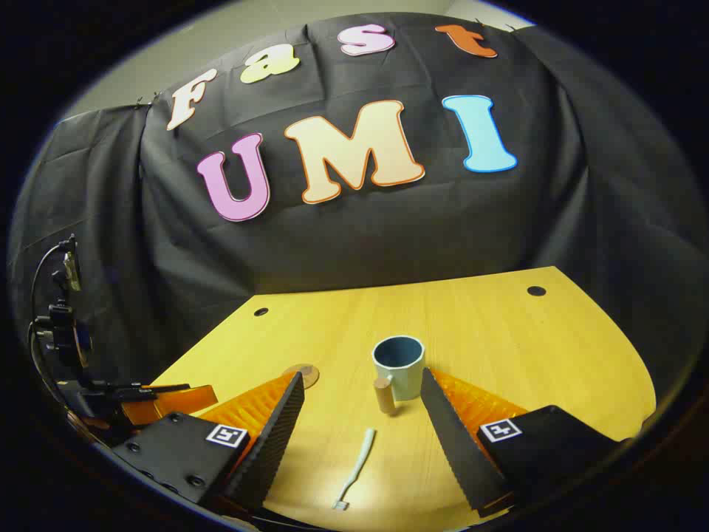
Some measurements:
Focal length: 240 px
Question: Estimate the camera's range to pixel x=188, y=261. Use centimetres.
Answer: 76.1cm.

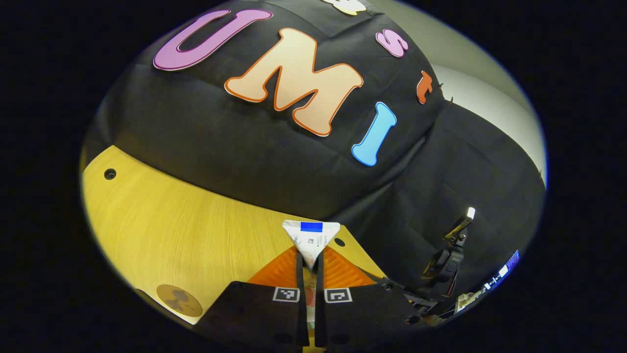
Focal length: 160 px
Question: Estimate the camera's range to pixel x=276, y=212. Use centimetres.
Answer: 56.5cm.

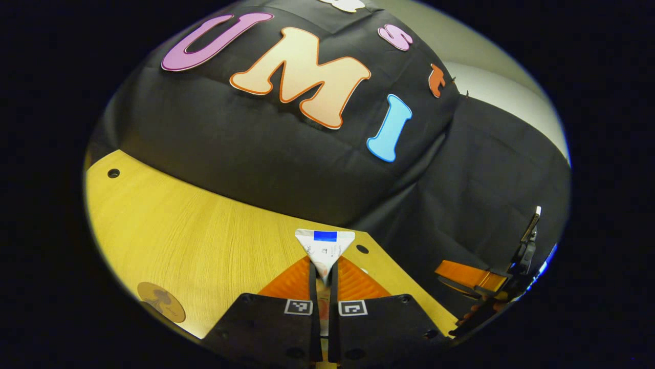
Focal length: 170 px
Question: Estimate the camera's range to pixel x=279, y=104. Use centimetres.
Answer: 36.4cm.

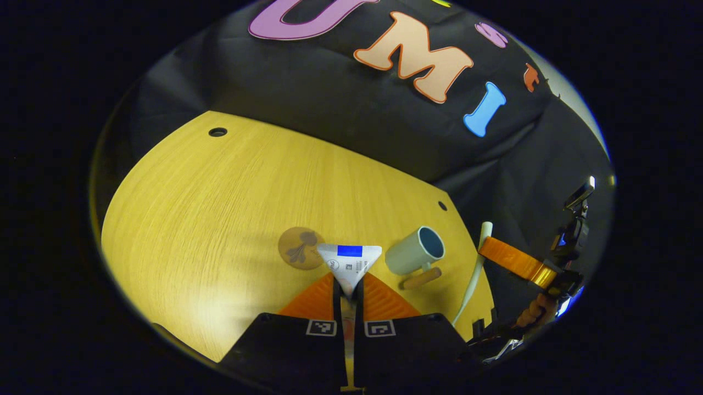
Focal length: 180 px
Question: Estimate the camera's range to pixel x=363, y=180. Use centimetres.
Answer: 51.8cm.

